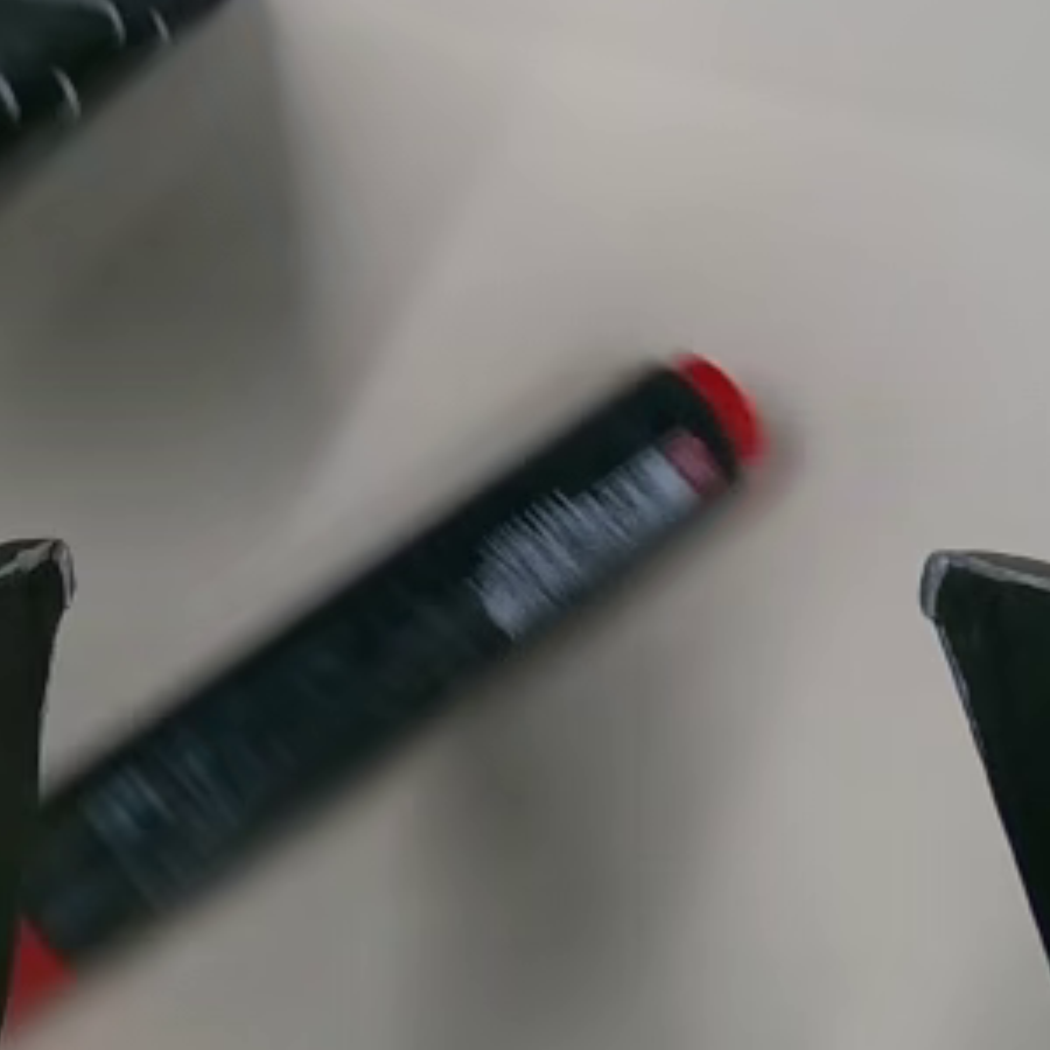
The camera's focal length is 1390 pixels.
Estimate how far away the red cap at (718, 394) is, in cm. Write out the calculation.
True size ≈ 1.6 cm
Edge pixels: (690, 353), (762, 457)
Size in the image = √((762 - 690)² + (457 - 353)²) = 126 px
Distance = focal length × true size / size in the image = 1390 × 1.6 / 126 = 17.7 cm
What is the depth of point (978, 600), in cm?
9.7
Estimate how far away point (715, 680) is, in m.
0.157
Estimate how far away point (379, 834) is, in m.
0.154
